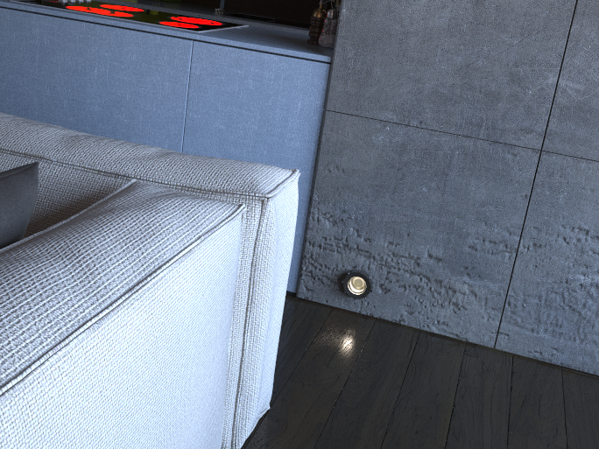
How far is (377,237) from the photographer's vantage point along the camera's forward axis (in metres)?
2.57

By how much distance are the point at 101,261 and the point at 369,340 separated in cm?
147

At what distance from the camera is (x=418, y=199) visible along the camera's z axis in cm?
250

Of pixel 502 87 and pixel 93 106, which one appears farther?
pixel 93 106

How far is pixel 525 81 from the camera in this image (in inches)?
90.8

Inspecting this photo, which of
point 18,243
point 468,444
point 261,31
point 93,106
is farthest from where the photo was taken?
point 261,31

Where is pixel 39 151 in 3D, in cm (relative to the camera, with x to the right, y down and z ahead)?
(-59, -17, 174)

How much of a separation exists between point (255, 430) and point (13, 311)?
1084mm

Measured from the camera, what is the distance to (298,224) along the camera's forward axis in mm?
2652

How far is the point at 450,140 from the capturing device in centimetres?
242

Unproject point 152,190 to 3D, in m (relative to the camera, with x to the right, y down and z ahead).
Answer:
(-0.29, -0.07, 1.54)

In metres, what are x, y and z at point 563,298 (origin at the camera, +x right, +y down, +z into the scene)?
(0.82, 0.23, 2.46)

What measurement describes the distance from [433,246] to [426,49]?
0.63 m

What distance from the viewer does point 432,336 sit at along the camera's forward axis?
8.52 ft

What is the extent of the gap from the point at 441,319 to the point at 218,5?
3734mm

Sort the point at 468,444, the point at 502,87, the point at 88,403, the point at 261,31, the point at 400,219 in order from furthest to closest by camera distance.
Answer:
the point at 261,31
the point at 400,219
the point at 502,87
the point at 468,444
the point at 88,403

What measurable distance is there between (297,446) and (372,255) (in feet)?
2.77

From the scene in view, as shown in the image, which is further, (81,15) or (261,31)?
(261,31)

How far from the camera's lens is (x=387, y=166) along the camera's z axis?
8.19 ft

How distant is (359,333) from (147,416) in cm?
144

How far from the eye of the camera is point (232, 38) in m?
2.60

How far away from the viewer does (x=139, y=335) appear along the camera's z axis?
114 cm

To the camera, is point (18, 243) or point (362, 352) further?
point (362, 352)
